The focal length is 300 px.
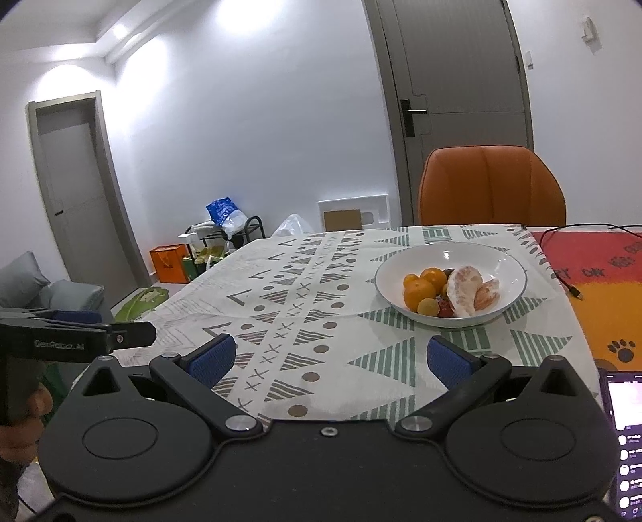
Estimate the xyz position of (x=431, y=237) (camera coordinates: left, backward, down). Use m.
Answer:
(-0.202, -0.574, -0.054)

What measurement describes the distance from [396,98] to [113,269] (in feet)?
9.003

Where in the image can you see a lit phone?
(623, 441)

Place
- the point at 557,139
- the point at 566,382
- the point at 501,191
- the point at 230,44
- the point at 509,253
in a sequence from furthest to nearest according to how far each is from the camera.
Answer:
the point at 230,44, the point at 557,139, the point at 501,191, the point at 509,253, the point at 566,382

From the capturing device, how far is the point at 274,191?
6.601 ft

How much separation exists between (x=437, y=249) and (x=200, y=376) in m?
0.418

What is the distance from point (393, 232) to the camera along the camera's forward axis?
635 mm

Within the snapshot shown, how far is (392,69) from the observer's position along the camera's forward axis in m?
1.453

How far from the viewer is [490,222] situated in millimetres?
813

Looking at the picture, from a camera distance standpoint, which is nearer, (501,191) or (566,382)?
(566,382)

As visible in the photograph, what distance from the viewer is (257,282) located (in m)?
0.522

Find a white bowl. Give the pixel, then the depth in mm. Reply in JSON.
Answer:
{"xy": [505, 257], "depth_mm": 378}

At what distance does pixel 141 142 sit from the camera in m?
2.130

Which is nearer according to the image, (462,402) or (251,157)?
(462,402)

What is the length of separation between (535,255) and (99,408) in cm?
52.4

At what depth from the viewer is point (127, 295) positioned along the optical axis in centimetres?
243.7

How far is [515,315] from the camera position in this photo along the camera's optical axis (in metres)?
0.317

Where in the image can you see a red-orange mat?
(602,272)

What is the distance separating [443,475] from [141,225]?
307.7 centimetres

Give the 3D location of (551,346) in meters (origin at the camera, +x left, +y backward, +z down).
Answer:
(-0.241, -0.253, 0.089)
